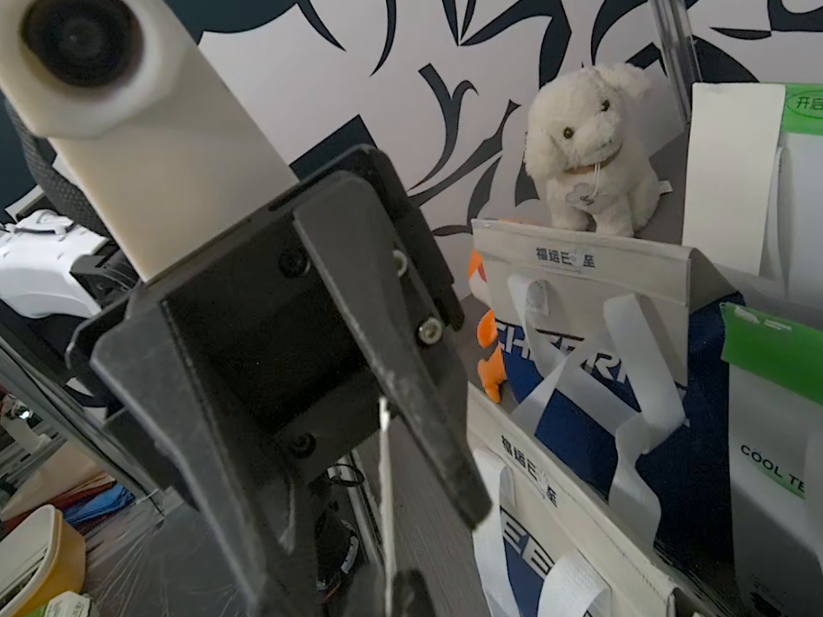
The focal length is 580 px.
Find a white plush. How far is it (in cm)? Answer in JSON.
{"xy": [588, 162], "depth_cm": 71.7}
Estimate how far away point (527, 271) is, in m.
0.474
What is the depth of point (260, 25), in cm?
71.8
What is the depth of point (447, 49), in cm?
80.5
